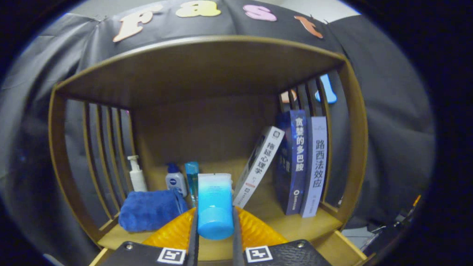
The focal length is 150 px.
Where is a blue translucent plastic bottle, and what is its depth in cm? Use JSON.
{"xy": [215, 205], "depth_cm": 13.1}
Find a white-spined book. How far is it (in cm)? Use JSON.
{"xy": [258, 165], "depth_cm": 34.9}
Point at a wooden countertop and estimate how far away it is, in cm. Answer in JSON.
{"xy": [287, 226], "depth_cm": 26.0}
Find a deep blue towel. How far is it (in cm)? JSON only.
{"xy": [150, 209], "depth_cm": 29.0}
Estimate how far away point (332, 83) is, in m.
0.543
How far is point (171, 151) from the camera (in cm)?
51.0
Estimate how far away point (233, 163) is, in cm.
52.7
